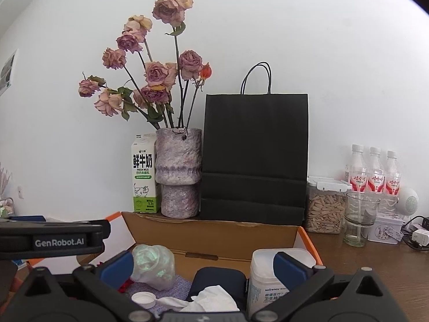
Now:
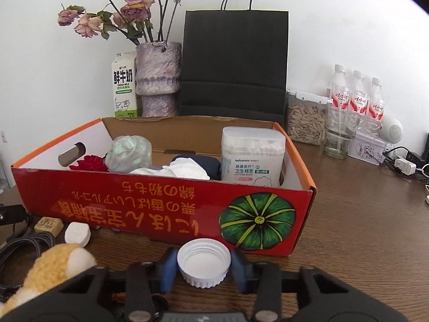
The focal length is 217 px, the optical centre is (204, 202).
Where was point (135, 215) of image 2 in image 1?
out of view
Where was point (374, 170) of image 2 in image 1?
[393, 250]
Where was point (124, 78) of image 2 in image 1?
[144, 163]
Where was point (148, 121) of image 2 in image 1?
[170, 222]
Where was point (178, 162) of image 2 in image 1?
[208, 294]
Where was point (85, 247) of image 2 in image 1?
out of view
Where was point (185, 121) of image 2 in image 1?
[208, 225]
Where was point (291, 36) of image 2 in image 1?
[309, 118]
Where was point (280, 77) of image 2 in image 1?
[301, 168]
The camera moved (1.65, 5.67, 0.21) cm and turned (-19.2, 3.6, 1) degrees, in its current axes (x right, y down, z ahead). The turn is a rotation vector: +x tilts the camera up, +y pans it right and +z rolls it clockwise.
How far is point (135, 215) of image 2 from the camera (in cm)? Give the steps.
Match in image 1: out of view, so can't triangulate
Estimated depth ~ 17.9 cm
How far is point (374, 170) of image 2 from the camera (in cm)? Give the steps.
Match in image 1: (393, 250)
Lens distortion: too large to triangulate
Estimated depth ~ 37.3 cm
